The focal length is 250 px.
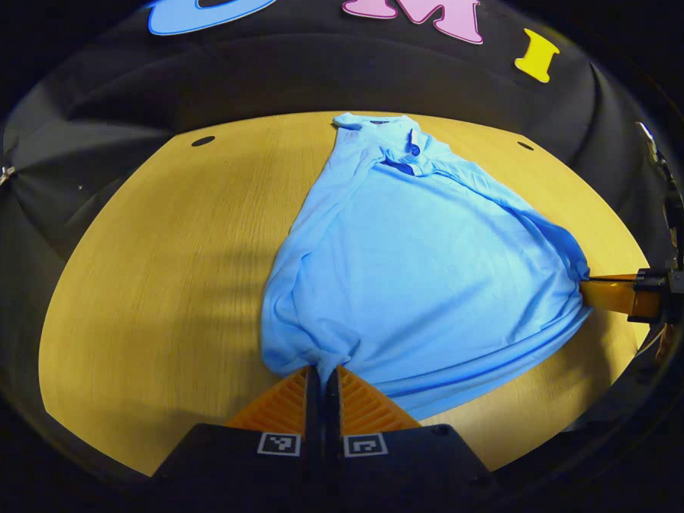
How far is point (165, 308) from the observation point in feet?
0.55

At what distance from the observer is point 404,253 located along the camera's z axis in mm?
205

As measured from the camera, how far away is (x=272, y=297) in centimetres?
17.1

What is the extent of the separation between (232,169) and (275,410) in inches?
14.12

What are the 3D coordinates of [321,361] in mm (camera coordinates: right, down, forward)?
(-12, 73, 137)

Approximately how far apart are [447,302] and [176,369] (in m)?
0.22

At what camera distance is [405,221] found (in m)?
0.23

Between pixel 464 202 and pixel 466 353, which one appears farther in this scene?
pixel 464 202

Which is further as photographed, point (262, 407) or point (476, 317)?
point (476, 317)

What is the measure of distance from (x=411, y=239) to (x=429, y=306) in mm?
74

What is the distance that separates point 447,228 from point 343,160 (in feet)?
0.53

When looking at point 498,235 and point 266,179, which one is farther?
point 266,179

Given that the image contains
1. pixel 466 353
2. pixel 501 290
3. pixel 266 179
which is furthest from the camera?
pixel 266 179

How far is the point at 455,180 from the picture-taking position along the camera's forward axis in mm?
279

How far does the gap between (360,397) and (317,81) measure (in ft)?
2.04

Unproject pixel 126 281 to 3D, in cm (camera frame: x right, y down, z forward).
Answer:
(-22.9, 2.9, 18.4)

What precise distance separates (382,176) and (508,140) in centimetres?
54.3

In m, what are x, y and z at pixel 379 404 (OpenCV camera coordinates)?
(0.019, 0.078, 0.093)

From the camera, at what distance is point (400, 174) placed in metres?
0.28

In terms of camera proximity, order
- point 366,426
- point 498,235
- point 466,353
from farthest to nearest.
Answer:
1. point 498,235
2. point 466,353
3. point 366,426

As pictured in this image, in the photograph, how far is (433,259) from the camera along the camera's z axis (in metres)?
0.20

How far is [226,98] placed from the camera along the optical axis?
413 mm

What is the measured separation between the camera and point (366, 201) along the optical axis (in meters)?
0.25
